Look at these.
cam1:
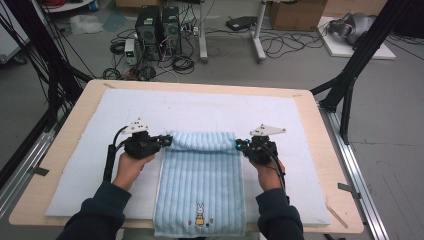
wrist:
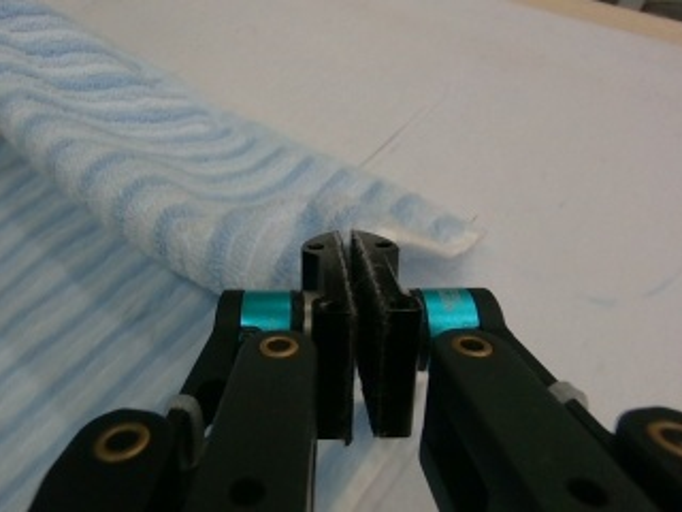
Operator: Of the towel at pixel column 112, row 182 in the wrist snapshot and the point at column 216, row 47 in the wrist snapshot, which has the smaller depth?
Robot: towel at pixel column 112, row 182 in the wrist snapshot
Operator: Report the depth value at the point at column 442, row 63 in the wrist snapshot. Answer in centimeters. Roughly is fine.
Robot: 28
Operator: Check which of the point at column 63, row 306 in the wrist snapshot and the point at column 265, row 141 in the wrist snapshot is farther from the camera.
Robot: point at column 265, row 141 in the wrist snapshot
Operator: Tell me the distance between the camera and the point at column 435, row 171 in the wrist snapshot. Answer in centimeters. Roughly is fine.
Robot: 23
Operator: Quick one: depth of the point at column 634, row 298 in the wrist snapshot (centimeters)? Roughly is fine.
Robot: 19
